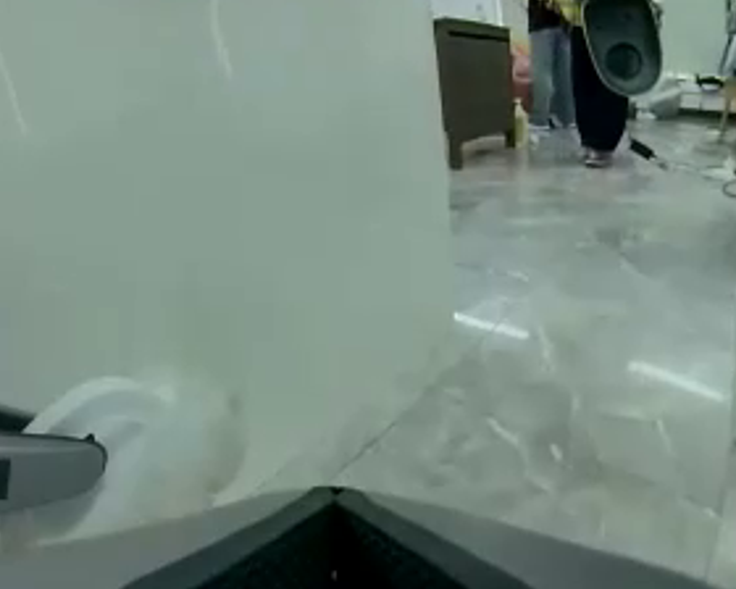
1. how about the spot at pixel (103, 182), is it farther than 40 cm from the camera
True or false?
False.
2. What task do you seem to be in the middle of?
Possibly handling or wiping with something white
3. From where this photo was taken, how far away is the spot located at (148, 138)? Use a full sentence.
From the lens, the spot located at (148, 138) is about 27.3 cm away.
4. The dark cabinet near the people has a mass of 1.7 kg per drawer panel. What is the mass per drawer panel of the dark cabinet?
The dark cabinet's mass per drawer panel is 1.7 kg.
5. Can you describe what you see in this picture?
A large smooth pale surface fills the left side, with a white object and a grey gripper part at its lower left, while a shiny marbled floor leads back to a dark cabinet and two people standing, one behind a dark oval object.
